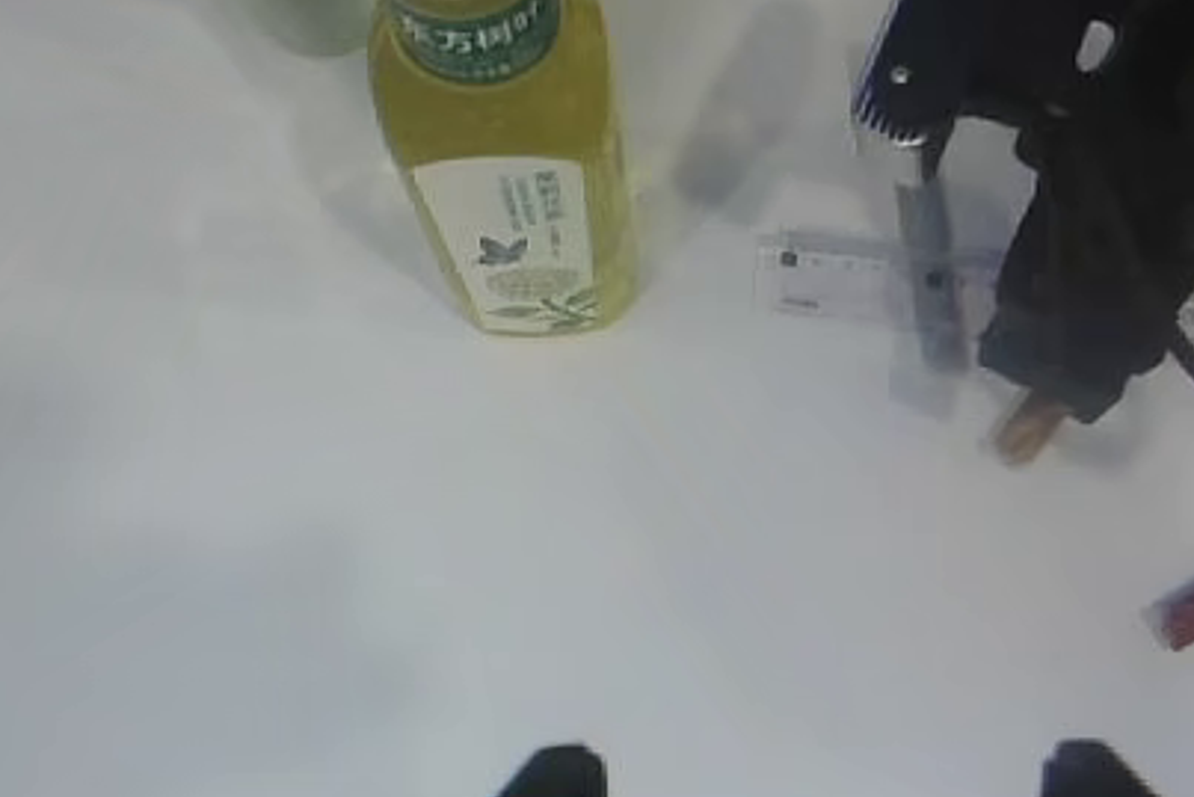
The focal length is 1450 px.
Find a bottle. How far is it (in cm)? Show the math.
Pixel: (493, 93)
Endpoints: (371, 79), (609, 47)
Span in pixels = sqrt((609 - 371)^2 + (79 - 47)^2) = 240 px
Actual span: about 6.0 cm
Depth = focal length * actual span / span in pixels = 1450 * 6.0 / 240 = 36.2 cm
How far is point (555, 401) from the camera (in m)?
0.49
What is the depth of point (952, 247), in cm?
50.8
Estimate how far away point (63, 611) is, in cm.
46.1
